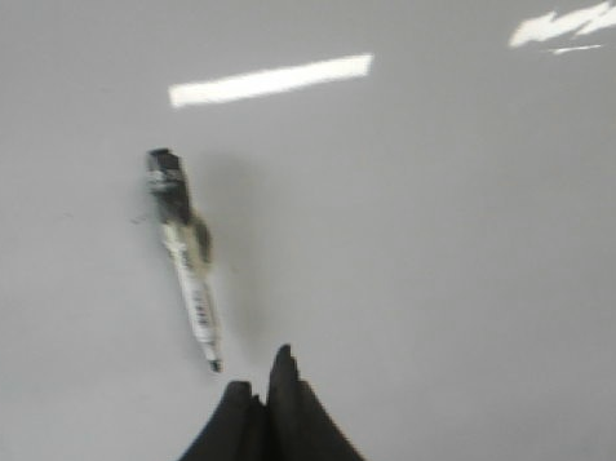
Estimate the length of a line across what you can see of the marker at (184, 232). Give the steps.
Actual span: about 12.0 cm
Opposite edges: (157, 148), (219, 339)
Span in pixels = sqrt((219 - 157)^2 + (339 - 148)^2) = 201 px
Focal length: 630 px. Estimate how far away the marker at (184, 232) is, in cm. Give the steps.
Depth = focal length * actual span / span in pixels = 630 * 12.0 / 201 = 37.6 cm
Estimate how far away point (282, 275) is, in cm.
40.6
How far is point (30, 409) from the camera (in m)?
0.397
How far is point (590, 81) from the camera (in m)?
0.415
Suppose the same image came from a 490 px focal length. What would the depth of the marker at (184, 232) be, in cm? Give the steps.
Depth = focal length * actual span / span in pixels = 490 * 12.0 / 201 = 29.3 cm
